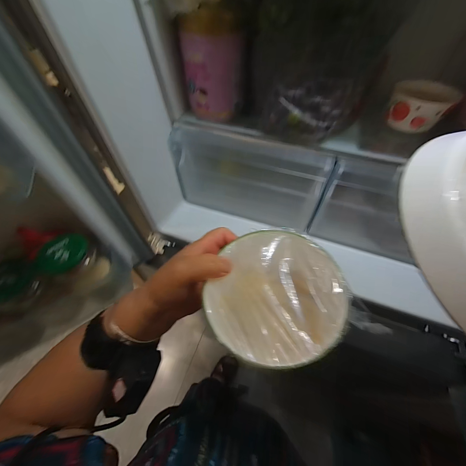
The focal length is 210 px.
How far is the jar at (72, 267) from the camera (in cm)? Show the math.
Endpoints: (49, 240), (98, 287)
Real span ≈ 11.5 cm
Span in pixels = √((98 − 49)² + (287 − 240)²) = 68 px
Distance = focal length × real span / span in pixels = 210 × 11.5 / 68 = 35.5 cm
